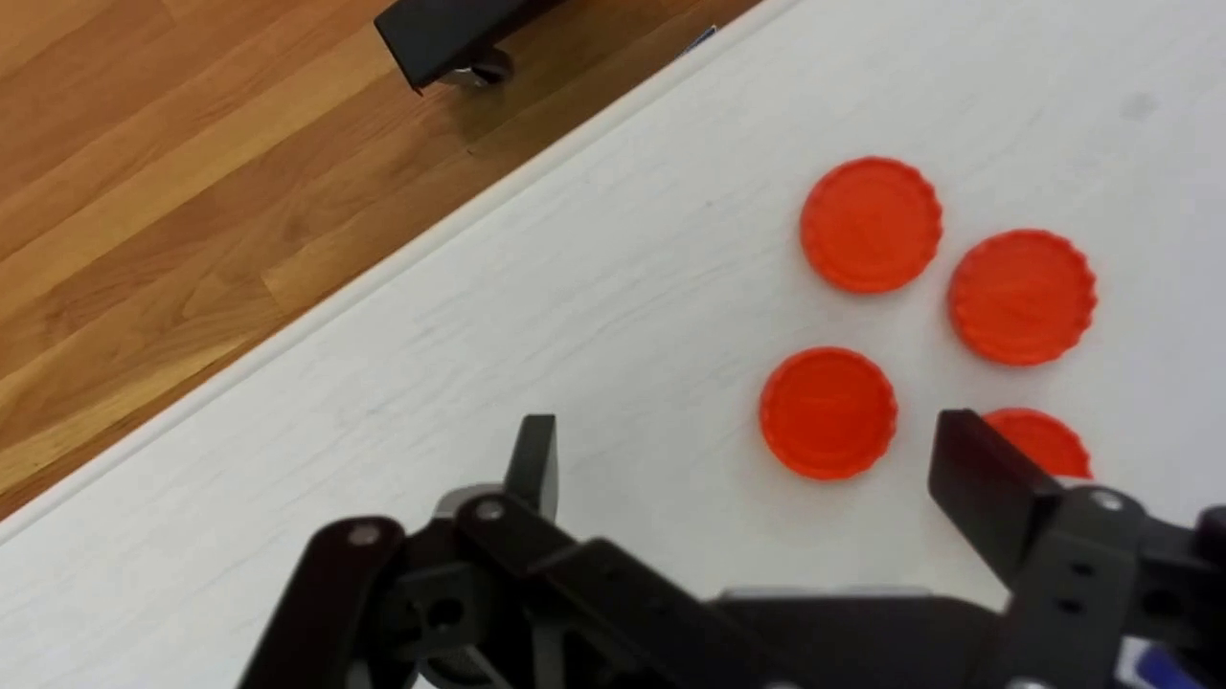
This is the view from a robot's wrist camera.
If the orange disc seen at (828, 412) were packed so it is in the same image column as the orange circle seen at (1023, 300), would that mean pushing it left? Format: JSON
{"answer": "no"}
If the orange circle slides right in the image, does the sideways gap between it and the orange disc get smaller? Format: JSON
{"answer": "no"}
